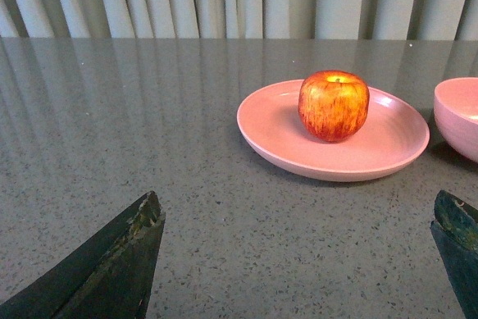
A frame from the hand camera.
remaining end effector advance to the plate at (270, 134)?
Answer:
21.6 cm
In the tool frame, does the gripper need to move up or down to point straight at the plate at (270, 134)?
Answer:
down
